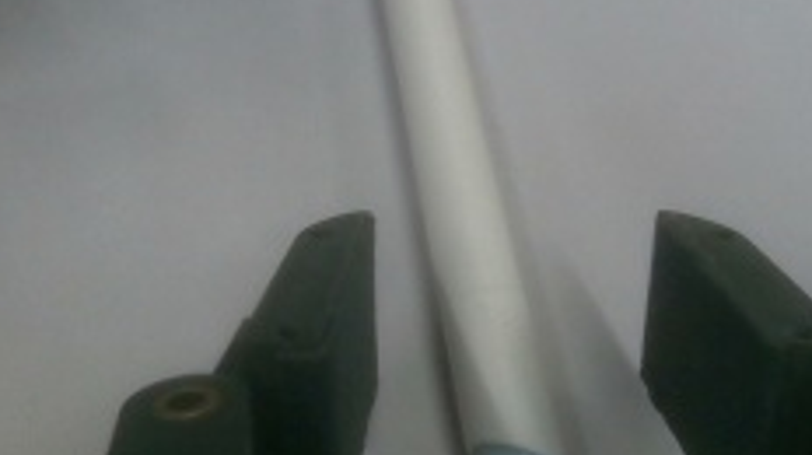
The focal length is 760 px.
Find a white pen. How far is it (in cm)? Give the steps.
Position in the image: (453, 176)
Opposite edges: (410, 177), (495, 160)
Size in pixels = √((495 - 410)² + (177 - 160)²) = 87 px
Physical size ≈ 1.5 cm
Depth = focal length × physical size / size in pixels = 760 × 1.5 / 87 = 13.1 cm
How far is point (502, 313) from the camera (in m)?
0.113
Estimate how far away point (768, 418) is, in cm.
6.9
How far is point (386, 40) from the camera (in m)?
0.148
